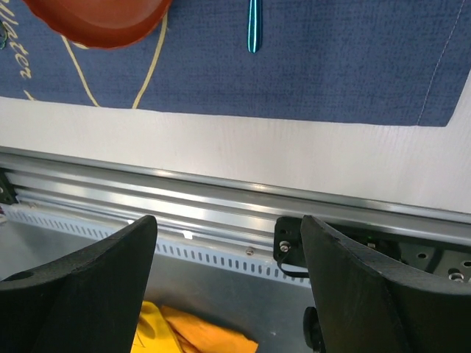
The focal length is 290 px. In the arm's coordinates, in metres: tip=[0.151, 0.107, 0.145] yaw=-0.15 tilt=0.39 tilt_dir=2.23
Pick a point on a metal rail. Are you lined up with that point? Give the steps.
Metal rail: pixel (221, 194)
Going straight down, the gripper lands at: (272, 120)
Gap right in the picture ≈ -0.051 m
Gap up in the picture ≈ -0.102 m
Picture right, in the arm's axes = (cos(yaw), sin(yaw)) = (cos(-0.15), sin(-0.15)) = (0.989, -0.149)
Picture up, in the arm's axes = (-sin(yaw), cos(yaw)) = (0.149, 0.989)
Move = gap right × picture right + gap up × picture up = -0.051 × (0.989, -0.149) + (-0.102) × (0.149, 0.989) = (-0.066, -0.093) m
Target = tip + move = (0.151, 0.107) + (-0.066, -0.093) = (0.085, 0.014) m
Length of the move = √((-0.066)² + (-0.093)²) = 0.114 m
Lined up (within 0.02 m)? 0.114 ≥ 0.02, so no
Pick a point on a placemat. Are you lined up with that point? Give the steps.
Placemat: pixel (309, 73)
Going straight down, the gripper lands at: (272, 120)
Gap right in the picture ≈ 0.025 m
Gap up in the picture ≈ 0.043 m
Picture right, in the arm's axes = (cos(yaw), sin(yaw)) = (cos(-0.15), sin(-0.15)) = (0.989, -0.149)
Picture up, in the arm's axes = (-sin(yaw), cos(yaw)) = (0.149, 0.989)
Move = gap right × picture right + gap up × picture up = 0.025 × (0.989, -0.149) + 0.043 × (0.149, 0.989) = (0.031, 0.039) m
Target = tip + move = (0.151, 0.107) + (0.031, 0.039) = (0.182, 0.146) m
Length of the move = √(0.031² + 0.039²) = 0.050 m
Lined up (within 0.02 m)? 0.050 ≥ 0.02, so no
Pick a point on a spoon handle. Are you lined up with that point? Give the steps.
Spoon handle: pixel (254, 25)
Going straight down, the gripper lands at: (272, 120)
Gap right in the picture ≈ -0.020 m
Gap up in the picture ≈ 0.075 m
Picture right, in the arm's axes = (cos(yaw), sin(yaw)) = (cos(-0.15), sin(-0.15)) = (0.989, -0.149)
Picture up, in the arm's axes = (-sin(yaw), cos(yaw)) = (0.149, 0.989)
Move = gap right × picture right + gap up × picture up = -0.020 × (0.989, -0.149) + 0.075 × (0.149, 0.989) = (-0.009, 0.077) m
Target = tip + move = (0.151, 0.107) + (-0.009, 0.077) = (0.142, 0.184) m
Length of the move = √((-0.009)² + 0.077²) = 0.078 m
Lined up (within 0.02 m)? 0.078 ≥ 0.02, so no
